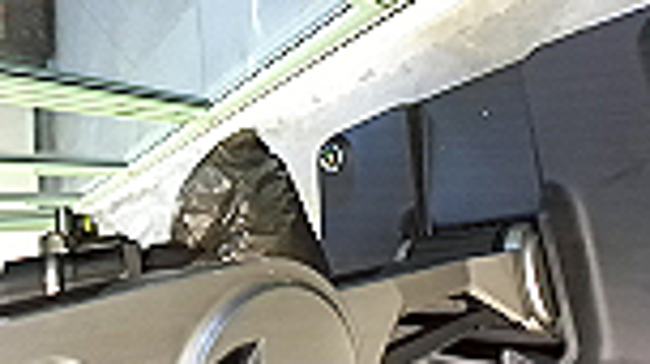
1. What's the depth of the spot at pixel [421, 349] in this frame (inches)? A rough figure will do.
12 inches or so.
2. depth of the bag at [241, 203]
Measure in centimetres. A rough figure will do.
About 42 centimetres.
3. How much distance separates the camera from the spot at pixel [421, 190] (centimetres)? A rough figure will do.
I'd estimate 65 centimetres.
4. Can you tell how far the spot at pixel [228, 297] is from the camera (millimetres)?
Looks like 188 millimetres.
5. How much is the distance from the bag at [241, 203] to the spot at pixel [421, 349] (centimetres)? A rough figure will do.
23 centimetres or so.
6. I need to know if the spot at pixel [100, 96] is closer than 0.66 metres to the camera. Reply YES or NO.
NO
